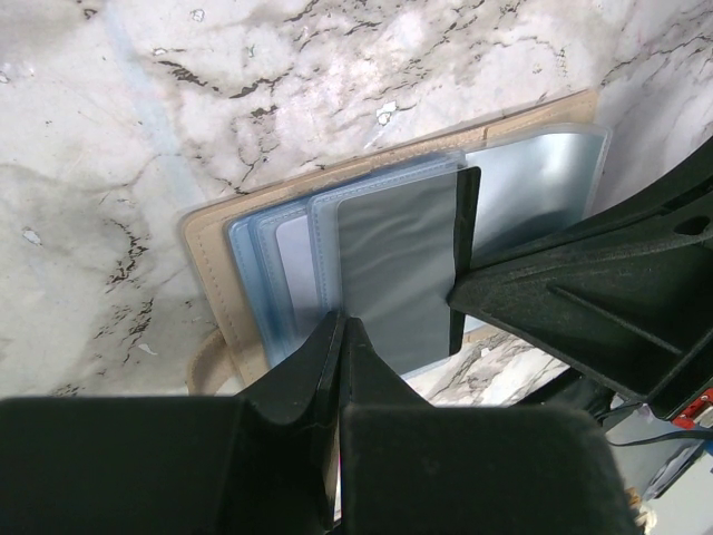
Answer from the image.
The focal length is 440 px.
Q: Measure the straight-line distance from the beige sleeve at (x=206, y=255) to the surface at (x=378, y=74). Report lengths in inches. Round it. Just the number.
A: 3
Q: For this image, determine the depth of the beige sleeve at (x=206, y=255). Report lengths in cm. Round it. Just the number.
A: 12
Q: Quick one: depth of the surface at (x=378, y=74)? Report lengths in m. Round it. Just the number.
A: 0.12
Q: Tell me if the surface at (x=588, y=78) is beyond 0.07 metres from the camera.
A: yes
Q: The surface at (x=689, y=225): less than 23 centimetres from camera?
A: yes
